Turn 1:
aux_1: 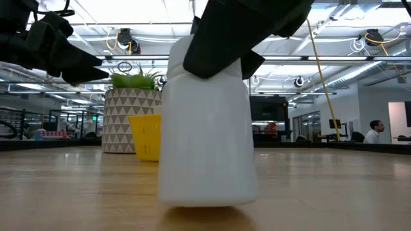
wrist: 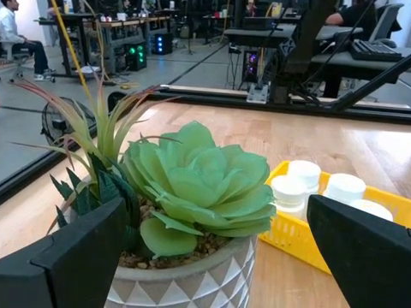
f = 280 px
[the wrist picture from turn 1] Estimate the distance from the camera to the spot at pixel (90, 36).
4341 mm

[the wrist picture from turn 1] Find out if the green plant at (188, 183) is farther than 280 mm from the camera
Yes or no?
No

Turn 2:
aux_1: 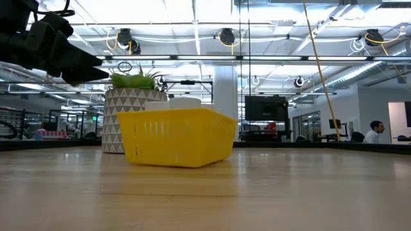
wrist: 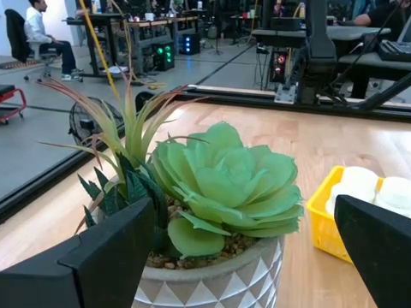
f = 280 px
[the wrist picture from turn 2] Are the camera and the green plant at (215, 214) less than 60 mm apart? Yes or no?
No

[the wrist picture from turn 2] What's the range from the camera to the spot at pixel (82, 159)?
499 mm

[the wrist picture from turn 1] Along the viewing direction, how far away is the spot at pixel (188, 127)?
193 mm

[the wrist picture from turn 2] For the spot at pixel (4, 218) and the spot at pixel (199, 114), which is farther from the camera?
The spot at pixel (199, 114)

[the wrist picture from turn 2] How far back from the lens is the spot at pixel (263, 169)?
175 mm

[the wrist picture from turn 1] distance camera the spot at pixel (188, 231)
130 mm

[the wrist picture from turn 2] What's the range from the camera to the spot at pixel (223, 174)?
161 mm

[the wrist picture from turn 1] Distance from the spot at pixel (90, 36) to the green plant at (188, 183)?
4959 mm

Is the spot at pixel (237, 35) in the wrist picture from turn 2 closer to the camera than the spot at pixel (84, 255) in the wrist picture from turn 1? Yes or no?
No

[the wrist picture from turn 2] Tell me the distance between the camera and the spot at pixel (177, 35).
4838 mm

